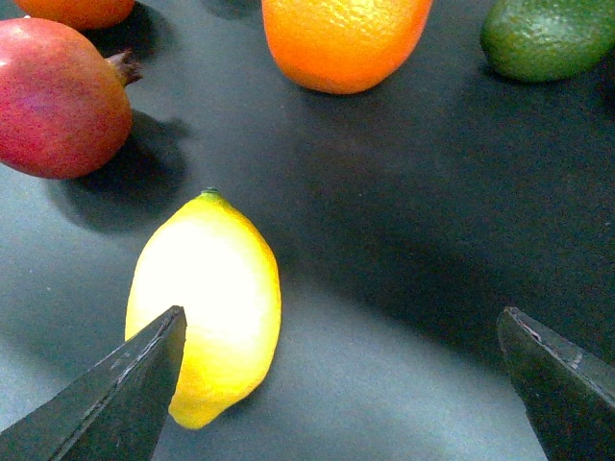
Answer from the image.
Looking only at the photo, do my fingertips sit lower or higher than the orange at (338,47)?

The fingertips are lower in the photo.

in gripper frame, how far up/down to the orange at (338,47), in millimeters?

It's 56mm up.

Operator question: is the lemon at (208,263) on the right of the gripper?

no

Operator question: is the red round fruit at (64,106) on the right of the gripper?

no

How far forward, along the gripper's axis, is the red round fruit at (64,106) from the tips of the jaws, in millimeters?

Close to 108mm.

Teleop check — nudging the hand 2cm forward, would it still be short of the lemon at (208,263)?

yes

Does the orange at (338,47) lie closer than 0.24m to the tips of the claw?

yes

